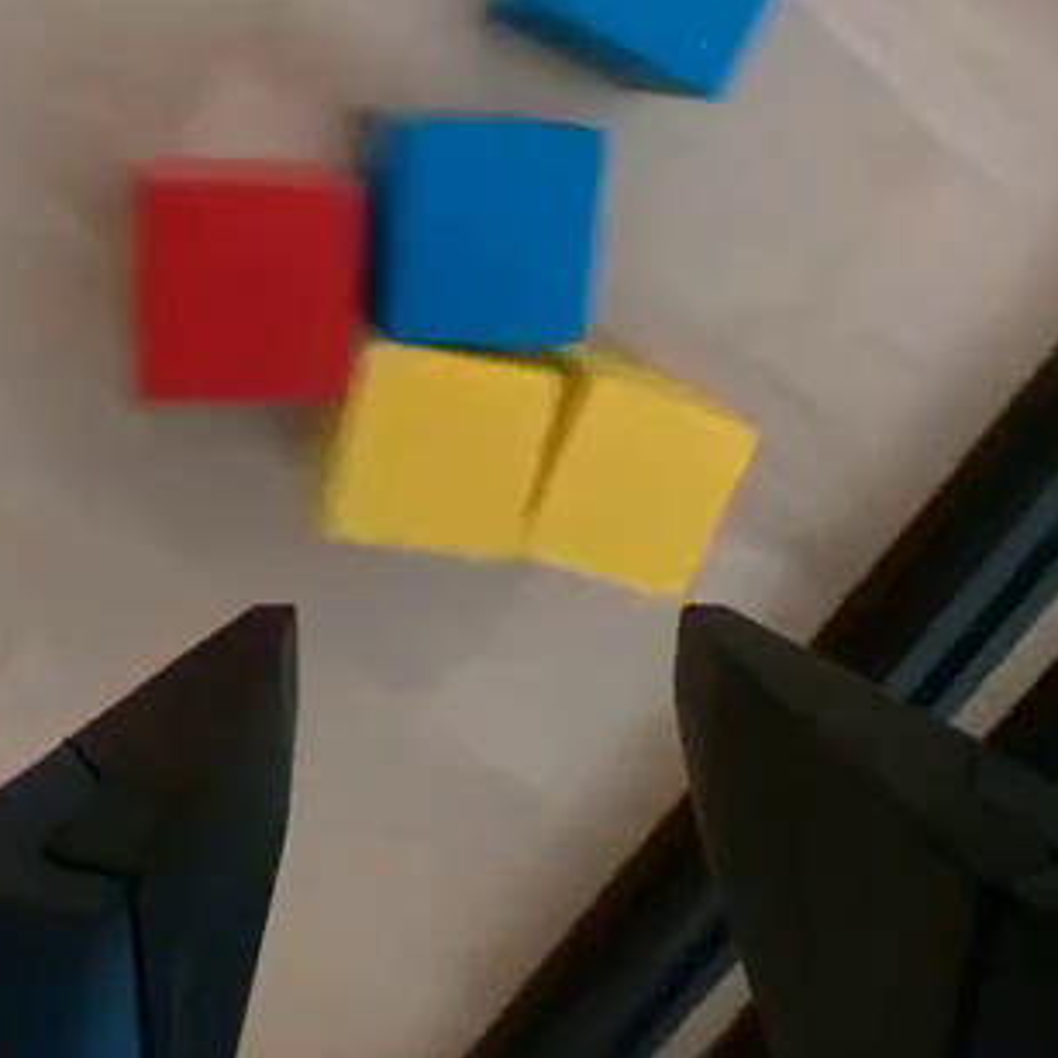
1. A speaker who always confuses left and right asks for 'the left one' of the blue cube near x=487, y=229 and the red cube near x=246, y=280 in this picture. Which do they actually want, the red cube near x=246, y=280 or the blue cube near x=487, y=229?
the blue cube
2. Mirror the photo across its vertical centre line. From the red cube near x=246, y=280, which way is the blue cube near x=487, y=229 now, left or right?
left
